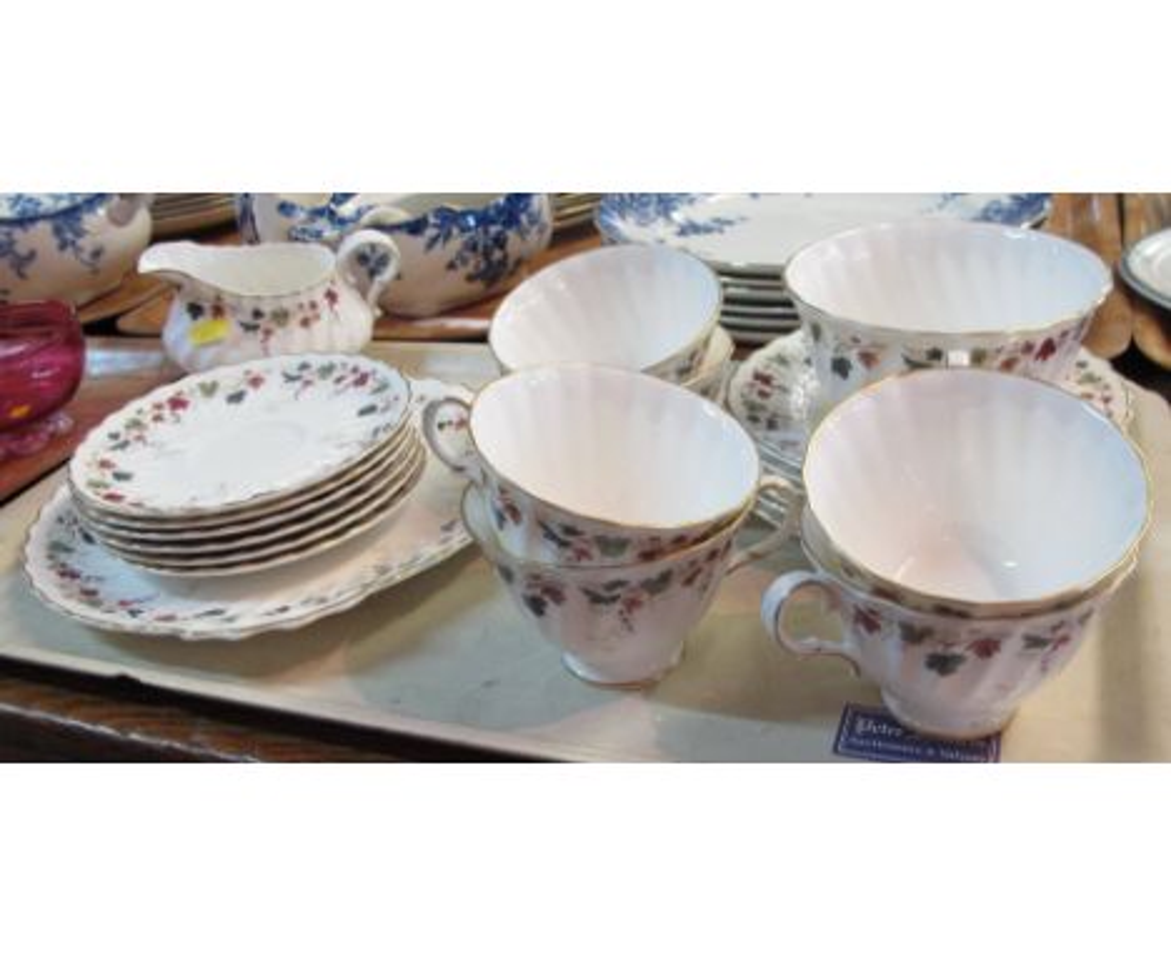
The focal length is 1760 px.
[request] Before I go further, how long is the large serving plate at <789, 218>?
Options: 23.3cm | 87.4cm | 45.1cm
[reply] 23.3cm
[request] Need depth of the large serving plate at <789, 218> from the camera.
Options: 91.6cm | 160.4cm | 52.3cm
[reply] 91.6cm
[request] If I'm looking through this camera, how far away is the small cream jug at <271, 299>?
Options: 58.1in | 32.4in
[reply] 32.4in
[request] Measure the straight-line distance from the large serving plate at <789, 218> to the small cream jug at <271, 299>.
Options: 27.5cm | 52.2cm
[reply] 27.5cm
